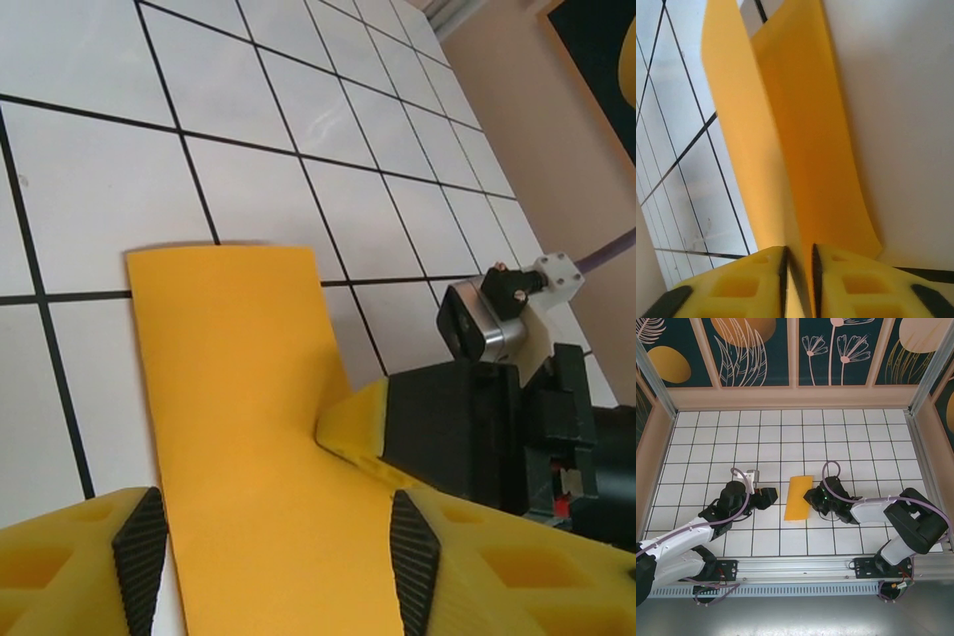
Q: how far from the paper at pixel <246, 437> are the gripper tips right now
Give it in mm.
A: 146
